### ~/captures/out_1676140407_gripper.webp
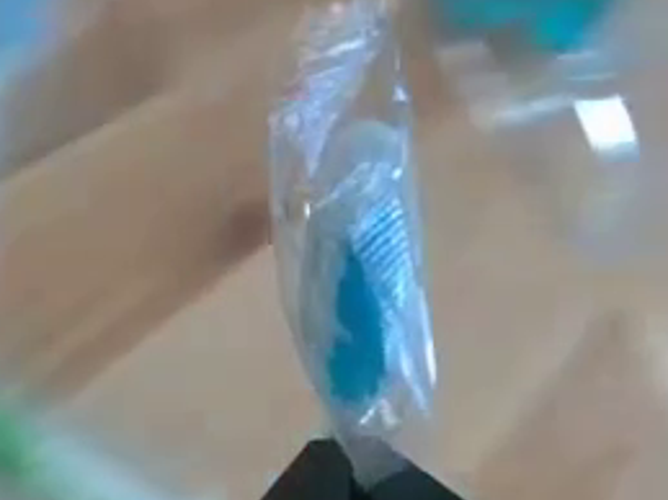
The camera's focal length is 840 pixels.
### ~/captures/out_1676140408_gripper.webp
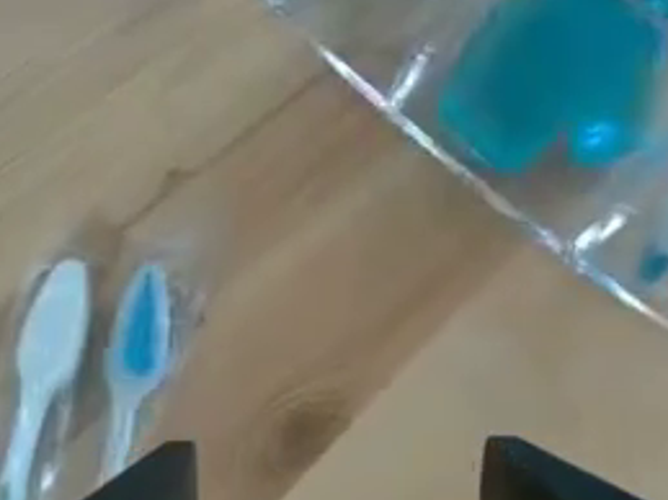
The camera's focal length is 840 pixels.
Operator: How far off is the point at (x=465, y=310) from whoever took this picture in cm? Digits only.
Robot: 23.3
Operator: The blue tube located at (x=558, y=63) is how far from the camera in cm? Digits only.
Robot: 22.8
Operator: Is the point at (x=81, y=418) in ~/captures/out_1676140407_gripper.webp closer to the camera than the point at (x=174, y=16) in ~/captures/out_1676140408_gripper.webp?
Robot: yes
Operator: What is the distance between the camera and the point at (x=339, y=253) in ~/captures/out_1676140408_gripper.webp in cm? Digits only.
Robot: 22.9
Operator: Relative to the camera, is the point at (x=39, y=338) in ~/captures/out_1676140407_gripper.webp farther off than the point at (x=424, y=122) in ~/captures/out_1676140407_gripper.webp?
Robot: no
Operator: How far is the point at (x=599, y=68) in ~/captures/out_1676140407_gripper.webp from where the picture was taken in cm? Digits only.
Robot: 33.8
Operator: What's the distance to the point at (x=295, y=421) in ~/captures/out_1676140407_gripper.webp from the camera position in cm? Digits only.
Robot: 20.6
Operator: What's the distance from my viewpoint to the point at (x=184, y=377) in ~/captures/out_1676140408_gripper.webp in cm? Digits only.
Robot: 20.0
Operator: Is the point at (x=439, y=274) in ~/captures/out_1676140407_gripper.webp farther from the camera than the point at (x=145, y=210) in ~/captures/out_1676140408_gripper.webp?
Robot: yes
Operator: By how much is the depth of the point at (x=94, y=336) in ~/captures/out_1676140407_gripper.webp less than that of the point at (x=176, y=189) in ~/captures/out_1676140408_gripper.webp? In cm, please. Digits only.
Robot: 4.8
